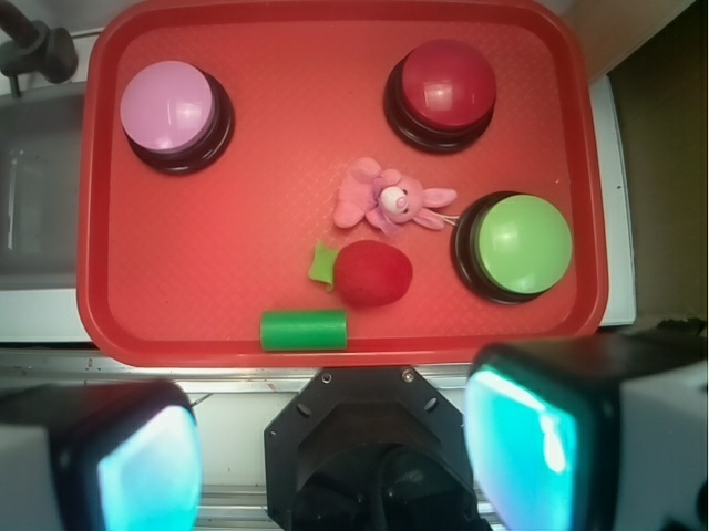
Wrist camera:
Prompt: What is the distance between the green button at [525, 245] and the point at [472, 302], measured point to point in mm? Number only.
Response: 59

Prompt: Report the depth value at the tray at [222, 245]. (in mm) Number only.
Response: 282

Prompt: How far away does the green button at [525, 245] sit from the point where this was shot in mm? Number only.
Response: 251

